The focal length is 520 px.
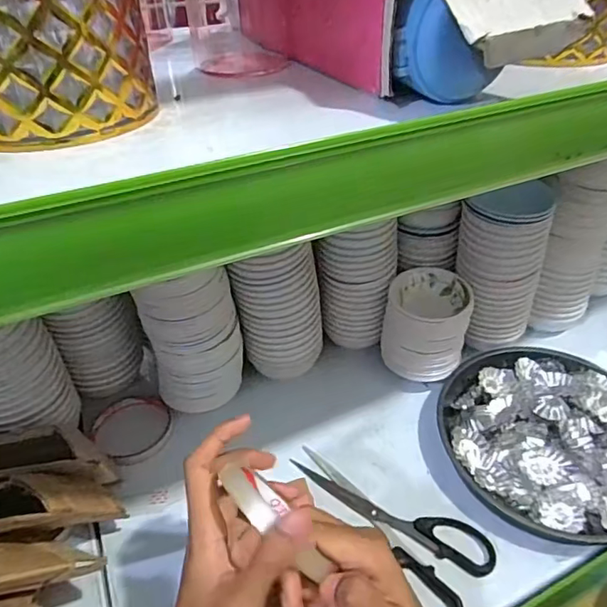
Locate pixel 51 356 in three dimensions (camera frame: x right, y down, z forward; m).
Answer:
(-0.240, 0.050, 0.508)

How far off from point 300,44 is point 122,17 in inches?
5.48

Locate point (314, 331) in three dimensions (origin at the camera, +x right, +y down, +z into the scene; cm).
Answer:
(1.2, 3.1, 58.6)

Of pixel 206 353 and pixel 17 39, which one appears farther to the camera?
pixel 206 353

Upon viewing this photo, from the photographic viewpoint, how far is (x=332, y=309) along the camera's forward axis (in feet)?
1.943

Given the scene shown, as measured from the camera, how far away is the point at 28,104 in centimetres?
22.5

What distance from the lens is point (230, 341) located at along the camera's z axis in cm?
53.7

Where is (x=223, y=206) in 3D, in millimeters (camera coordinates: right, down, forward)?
(-33, -41, 217)

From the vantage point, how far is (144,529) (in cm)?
47.5

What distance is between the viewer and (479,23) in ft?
0.722

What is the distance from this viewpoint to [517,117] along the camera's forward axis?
0.896 ft

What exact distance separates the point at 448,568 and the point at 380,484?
0.092 m

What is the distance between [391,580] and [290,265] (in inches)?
11.85

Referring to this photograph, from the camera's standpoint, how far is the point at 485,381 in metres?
0.547

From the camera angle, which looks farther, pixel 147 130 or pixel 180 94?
pixel 180 94

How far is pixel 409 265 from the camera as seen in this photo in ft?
1.959

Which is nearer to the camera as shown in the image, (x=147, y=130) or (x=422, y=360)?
(x=147, y=130)

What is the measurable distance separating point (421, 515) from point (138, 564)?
0.246 metres

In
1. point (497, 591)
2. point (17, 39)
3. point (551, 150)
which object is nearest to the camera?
point (17, 39)

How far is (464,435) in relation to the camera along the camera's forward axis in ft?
1.643

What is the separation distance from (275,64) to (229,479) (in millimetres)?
268

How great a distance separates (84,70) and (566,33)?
0.218 m

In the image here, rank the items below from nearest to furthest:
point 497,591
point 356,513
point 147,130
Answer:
point 147,130, point 497,591, point 356,513
